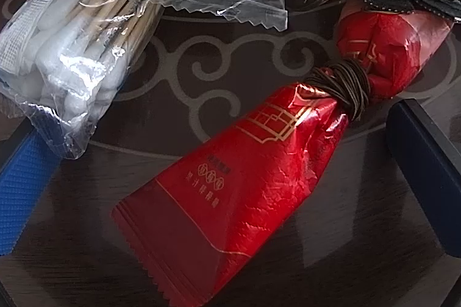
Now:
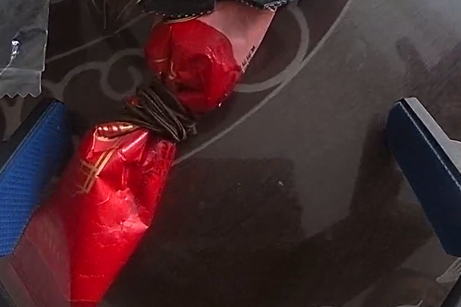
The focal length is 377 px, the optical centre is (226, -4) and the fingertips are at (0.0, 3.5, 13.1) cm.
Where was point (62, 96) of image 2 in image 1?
[230, 56]
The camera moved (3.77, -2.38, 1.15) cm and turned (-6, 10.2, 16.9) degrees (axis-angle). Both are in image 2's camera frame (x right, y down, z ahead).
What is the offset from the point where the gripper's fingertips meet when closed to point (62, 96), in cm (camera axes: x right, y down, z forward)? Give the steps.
Same point in image 1: (230, 56)
Lens distortion: too large to triangulate
Depth ≈ 11.4 cm
Right of the camera ≈ -5.4 cm
Down from the camera ≈ 3.3 cm
From the fingertips = (right, down, depth) - fingertips = (-5.4, 3.3, 11.4) - (0.0, 3.5, 13.1) = (-5.4, -0.2, -1.7) cm
Would the fingertips close on that exact spot? no
